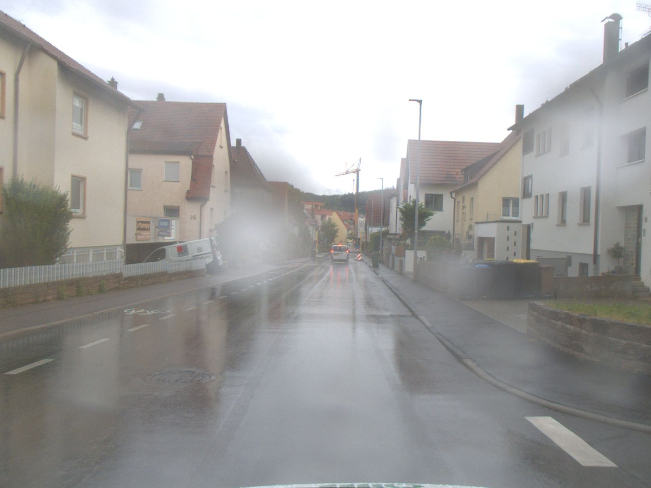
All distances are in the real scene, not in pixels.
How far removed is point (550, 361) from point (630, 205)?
602 inches

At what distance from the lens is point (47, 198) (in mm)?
20235

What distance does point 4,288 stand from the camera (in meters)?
13.5

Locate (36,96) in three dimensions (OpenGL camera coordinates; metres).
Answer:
(-9.63, 4.71, -22.09)

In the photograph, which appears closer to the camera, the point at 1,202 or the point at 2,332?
the point at 2,332

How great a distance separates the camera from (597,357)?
827 centimetres

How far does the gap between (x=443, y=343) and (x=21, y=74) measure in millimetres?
17340

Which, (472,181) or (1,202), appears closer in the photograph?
(1,202)

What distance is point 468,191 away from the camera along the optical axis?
146ft

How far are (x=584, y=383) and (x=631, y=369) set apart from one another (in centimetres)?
81

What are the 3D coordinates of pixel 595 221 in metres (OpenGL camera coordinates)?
(9.39, 0.76, -22.68)

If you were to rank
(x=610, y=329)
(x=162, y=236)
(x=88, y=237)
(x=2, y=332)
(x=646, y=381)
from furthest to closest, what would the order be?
(x=162, y=236) > (x=88, y=237) > (x=2, y=332) > (x=610, y=329) > (x=646, y=381)

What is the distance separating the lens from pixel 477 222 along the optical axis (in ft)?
127

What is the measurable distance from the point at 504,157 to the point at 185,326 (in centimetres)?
2254

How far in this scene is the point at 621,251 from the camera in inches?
848

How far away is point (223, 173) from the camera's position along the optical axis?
47979 millimetres

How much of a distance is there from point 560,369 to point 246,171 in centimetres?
6098

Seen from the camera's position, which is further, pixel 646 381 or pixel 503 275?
pixel 503 275

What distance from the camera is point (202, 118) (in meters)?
45.6

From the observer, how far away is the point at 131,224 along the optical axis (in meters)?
29.7

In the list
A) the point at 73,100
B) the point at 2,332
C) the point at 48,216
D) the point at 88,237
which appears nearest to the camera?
the point at 2,332

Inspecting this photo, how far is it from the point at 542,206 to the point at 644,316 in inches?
887

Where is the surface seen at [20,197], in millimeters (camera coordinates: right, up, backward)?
(-9260, 1346, -20142)
